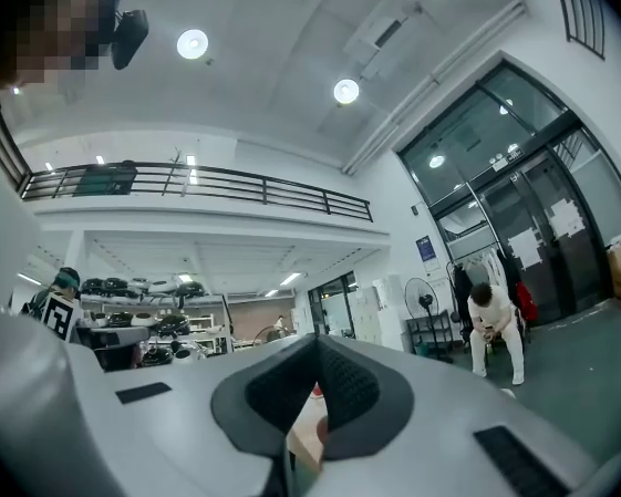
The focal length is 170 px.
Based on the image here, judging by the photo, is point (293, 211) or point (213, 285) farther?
point (213, 285)

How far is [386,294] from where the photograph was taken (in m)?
3.420

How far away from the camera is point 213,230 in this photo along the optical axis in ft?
6.833

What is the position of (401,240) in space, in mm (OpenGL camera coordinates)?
(2066, 182, -3529)

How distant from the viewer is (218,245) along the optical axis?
9.568 ft

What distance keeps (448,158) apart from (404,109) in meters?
1.585

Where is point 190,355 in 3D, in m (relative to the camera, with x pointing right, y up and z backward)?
(-1.448, -1.279, -1.568)

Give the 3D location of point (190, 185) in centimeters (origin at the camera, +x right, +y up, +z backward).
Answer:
(-190.5, 100.7, -228.1)

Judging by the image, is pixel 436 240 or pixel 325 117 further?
pixel 325 117

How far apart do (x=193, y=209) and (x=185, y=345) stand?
1.800 meters

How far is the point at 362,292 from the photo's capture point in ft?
12.906

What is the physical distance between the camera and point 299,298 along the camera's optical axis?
7255mm

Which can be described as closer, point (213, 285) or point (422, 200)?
point (422, 200)

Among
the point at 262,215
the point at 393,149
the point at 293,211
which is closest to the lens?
the point at 262,215

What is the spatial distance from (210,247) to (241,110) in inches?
136.05

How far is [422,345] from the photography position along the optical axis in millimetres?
2377

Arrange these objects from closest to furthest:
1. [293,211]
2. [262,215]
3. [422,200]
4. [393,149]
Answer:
1. [262,215]
2. [293,211]
3. [422,200]
4. [393,149]

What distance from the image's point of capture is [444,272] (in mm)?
2637

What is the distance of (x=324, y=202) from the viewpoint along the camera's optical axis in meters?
3.580

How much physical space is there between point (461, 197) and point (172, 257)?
6012 millimetres

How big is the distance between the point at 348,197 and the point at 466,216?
267.0 centimetres

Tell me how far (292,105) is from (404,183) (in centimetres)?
342.4

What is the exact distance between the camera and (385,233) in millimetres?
3762
